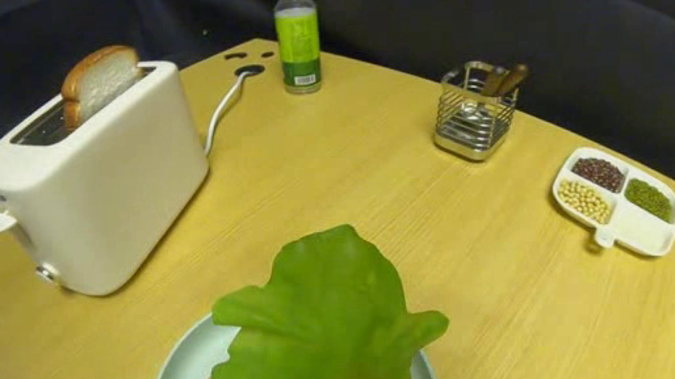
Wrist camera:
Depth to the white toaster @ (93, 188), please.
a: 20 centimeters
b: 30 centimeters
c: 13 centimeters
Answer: b: 30 centimeters
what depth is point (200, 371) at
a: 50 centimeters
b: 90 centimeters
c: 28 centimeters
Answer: c: 28 centimeters
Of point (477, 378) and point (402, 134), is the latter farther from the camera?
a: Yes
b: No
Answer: a: Yes
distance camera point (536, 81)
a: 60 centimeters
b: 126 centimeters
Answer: a: 60 centimeters
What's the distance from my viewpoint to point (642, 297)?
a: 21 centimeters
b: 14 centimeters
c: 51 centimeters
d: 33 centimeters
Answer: d: 33 centimeters
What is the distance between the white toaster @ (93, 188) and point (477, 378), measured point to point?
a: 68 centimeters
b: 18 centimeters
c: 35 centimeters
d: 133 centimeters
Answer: c: 35 centimeters
